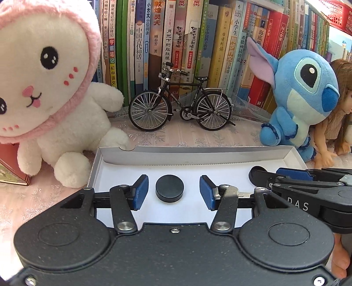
Question: Could you estimate how far the model bicycle at (183, 106) is from the camera? Give it in m. Round it. Answer in a sentence.
Answer: By my estimate, the model bicycle at (183, 106) is 0.27 metres from the camera.

Question: Tell me how far into the scene the black round puck at (169, 188) sits, measured from the camera. Give it in m. Round it. Answer in a sentence.
Answer: The scene depth at the black round puck at (169, 188) is 0.18 metres.

Question: The shallow white box at (193, 156) further away than the surface at (240, 78)? (yes/no)
Answer: No

Question: Camera-to-blue plush at (301, 95) range? Give it in m. Round it. Answer in a sentence.
Answer: Measured from the camera, the blue plush at (301, 95) is 0.18 metres away.

